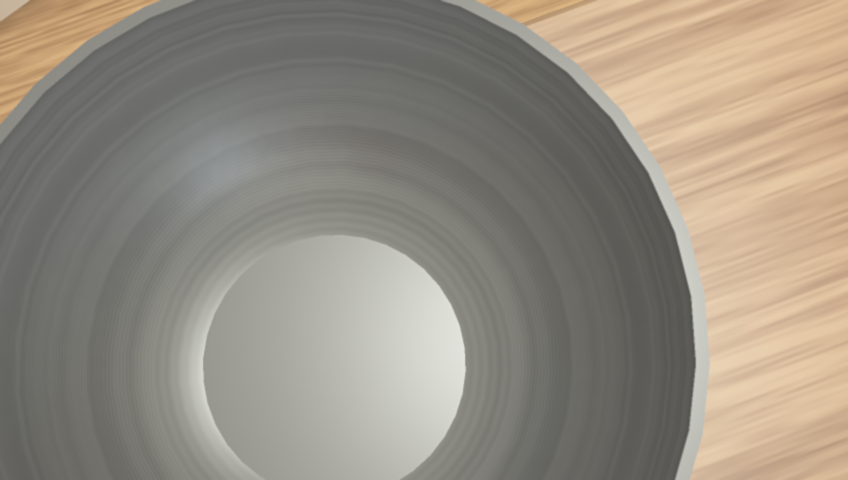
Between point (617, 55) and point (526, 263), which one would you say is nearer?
point (526, 263)

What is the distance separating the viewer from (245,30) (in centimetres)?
31.0

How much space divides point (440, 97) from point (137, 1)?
1.018m

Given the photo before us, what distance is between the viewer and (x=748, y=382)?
1.127ft

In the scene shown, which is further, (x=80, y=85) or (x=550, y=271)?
(x=550, y=271)

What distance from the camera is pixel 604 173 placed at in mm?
304

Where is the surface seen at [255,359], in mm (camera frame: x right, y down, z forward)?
(-46, 32, 342)

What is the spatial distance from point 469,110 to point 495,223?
1.28 inches

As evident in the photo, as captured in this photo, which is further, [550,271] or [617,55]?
[617,55]

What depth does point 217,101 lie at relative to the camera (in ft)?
1.070

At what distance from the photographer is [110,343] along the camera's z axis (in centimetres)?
33.2

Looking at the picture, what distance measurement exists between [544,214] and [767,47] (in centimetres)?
8.8

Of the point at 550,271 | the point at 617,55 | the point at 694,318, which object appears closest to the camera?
the point at 694,318

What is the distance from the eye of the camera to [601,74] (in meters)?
0.359

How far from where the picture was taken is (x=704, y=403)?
27.7 cm

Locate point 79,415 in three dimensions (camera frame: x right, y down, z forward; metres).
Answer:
(-0.088, 0.045, 0.322)

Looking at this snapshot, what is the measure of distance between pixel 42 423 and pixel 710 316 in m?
0.178

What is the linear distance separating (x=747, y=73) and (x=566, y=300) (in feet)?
0.291

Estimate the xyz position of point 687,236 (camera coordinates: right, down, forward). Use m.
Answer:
(0.059, -0.001, 0.283)

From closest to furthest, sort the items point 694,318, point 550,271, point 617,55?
point 694,318 < point 550,271 < point 617,55

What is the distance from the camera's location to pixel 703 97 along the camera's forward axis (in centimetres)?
35.7

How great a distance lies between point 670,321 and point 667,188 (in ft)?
0.103

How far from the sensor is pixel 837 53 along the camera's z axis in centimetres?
35.9
